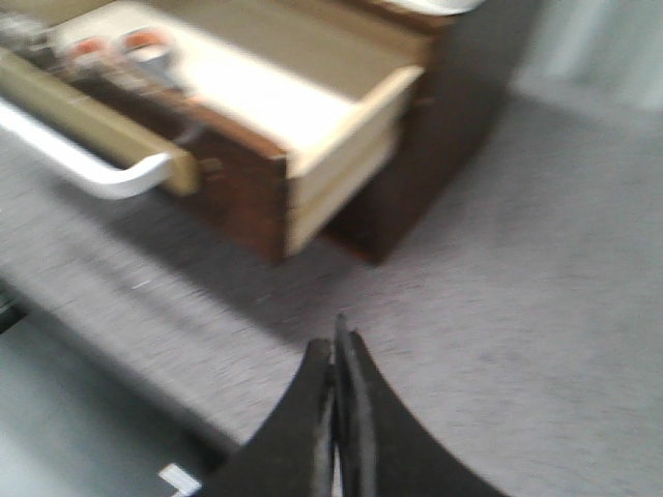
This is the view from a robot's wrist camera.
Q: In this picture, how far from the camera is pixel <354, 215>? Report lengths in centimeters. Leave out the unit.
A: 41.3
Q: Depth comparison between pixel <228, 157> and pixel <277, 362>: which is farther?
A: pixel <277, 362>
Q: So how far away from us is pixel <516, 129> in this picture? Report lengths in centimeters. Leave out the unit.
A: 61.4
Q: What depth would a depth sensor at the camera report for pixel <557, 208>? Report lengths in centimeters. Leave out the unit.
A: 51.6
